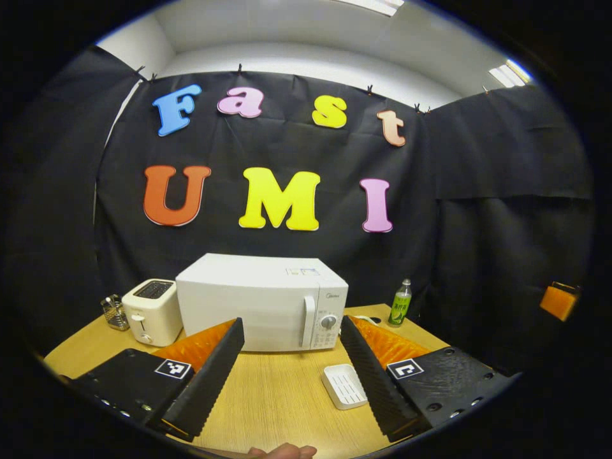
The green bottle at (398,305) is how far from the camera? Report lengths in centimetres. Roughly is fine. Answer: 59
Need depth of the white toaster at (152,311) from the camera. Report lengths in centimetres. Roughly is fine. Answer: 34
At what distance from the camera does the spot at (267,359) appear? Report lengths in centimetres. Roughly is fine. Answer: 40
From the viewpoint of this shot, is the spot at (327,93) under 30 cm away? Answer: no
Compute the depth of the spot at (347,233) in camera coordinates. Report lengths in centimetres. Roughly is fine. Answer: 87
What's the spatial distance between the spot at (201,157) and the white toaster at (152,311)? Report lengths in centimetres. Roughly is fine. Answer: 70
